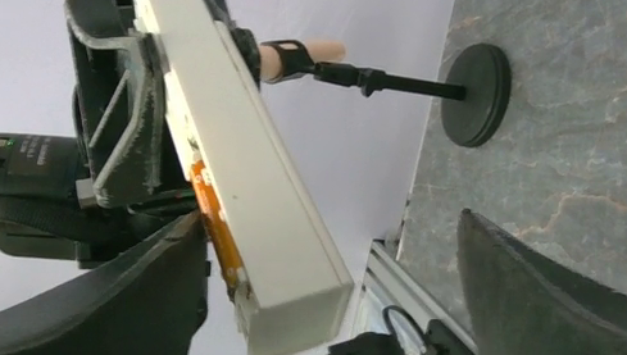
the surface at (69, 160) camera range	30.5 centimeters
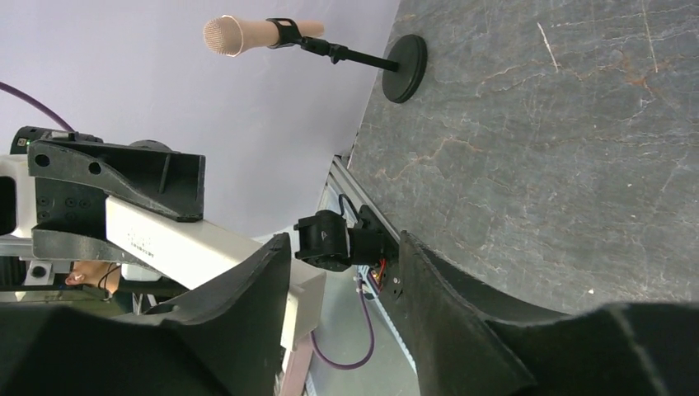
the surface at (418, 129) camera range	57.3 centimeters
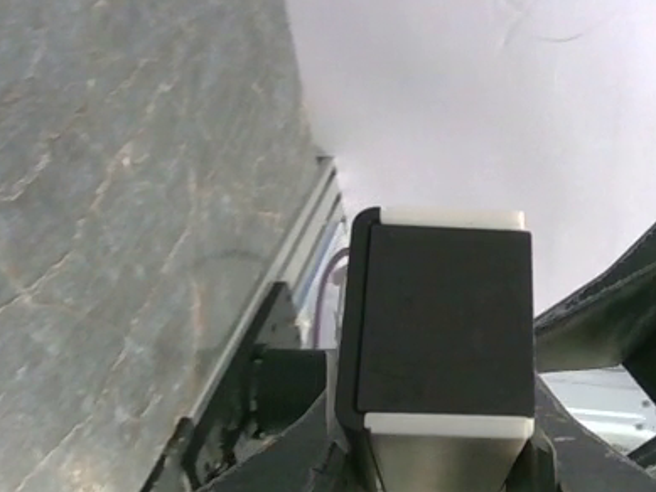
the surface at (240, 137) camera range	55.4 centimeters
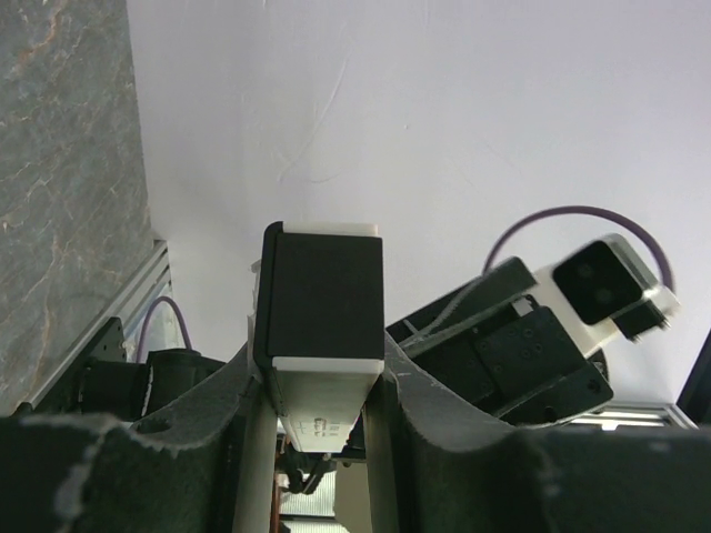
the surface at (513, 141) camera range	70.6 centimeters
